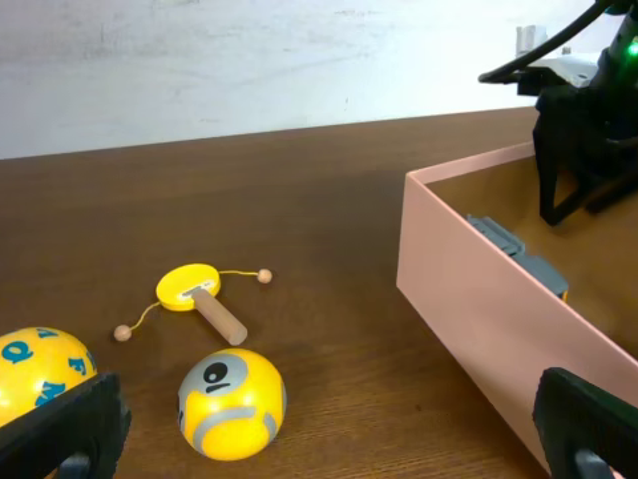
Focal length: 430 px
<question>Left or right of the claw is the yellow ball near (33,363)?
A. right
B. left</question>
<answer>B</answer>
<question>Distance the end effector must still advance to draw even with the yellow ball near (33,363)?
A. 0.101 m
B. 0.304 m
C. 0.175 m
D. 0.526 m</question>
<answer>A</answer>
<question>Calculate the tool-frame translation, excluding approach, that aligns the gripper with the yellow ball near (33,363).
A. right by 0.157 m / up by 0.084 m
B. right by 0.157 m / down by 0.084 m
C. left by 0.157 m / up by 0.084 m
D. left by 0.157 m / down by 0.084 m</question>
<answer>D</answer>
